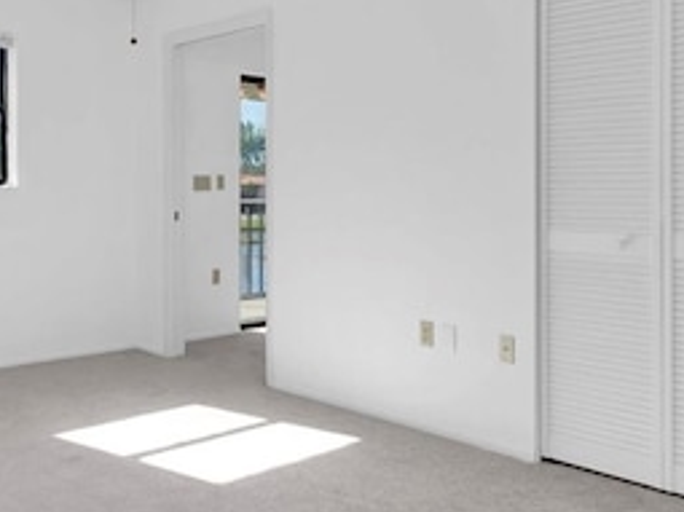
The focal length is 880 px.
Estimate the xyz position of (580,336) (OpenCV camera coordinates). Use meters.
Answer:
(0.87, 0.29, 3.58)

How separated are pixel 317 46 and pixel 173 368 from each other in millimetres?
2039

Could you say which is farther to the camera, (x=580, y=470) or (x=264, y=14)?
(x=264, y=14)

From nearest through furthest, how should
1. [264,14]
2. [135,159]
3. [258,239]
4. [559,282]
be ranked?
[559,282], [264,14], [135,159], [258,239]

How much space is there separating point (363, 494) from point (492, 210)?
1.27 metres

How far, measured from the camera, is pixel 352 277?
168 inches

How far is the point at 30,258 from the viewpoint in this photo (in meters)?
5.06

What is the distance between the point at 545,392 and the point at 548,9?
1.50 m

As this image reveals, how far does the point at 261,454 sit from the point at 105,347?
2255 mm

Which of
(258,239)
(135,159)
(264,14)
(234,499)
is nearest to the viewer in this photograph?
(234,499)

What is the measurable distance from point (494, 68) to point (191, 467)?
1.98 meters

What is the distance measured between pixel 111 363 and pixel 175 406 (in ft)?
3.50

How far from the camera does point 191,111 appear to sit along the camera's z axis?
5.82m

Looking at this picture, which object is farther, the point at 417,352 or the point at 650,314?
the point at 417,352

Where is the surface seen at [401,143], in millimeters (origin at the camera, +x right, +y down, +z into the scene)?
(248, -513, 4000)

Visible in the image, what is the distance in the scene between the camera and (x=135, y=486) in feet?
10.2

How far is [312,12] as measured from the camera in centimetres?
432

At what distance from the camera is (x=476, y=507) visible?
10.2 ft

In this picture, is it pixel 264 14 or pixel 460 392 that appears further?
pixel 264 14

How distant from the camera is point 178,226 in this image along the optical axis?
5425mm

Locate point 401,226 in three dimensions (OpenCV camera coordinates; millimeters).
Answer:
(245, -143, 4041)

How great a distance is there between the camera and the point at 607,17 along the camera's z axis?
11.1ft

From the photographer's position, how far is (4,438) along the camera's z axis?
3.60 metres
